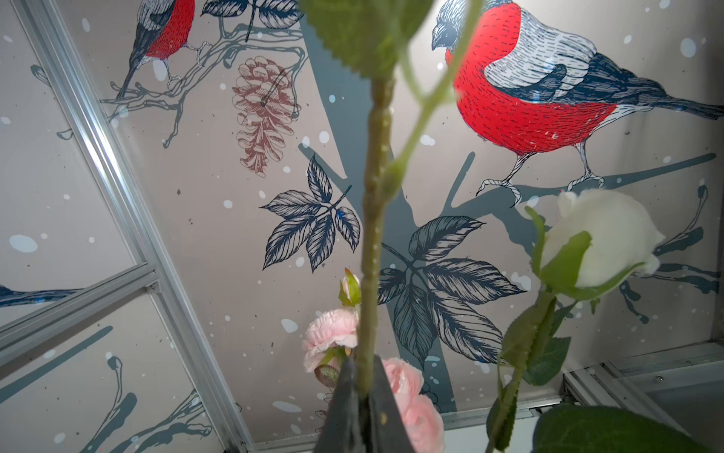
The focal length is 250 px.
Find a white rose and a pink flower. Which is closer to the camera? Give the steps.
White rose: at (604, 213), depth ≈ 13.3 cm
Pink flower: at (333, 329), depth ≈ 25.3 cm
Depths: 13.3 < 25.3
Closer: white rose
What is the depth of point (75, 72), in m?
0.433
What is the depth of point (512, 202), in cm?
42.0
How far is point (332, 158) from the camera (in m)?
0.422
